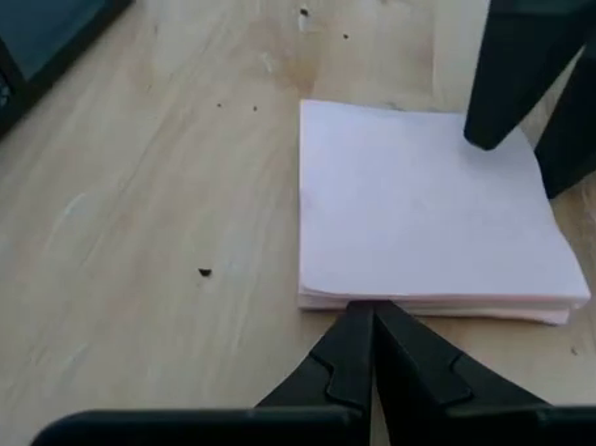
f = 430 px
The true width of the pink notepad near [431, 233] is 3.0 inches.
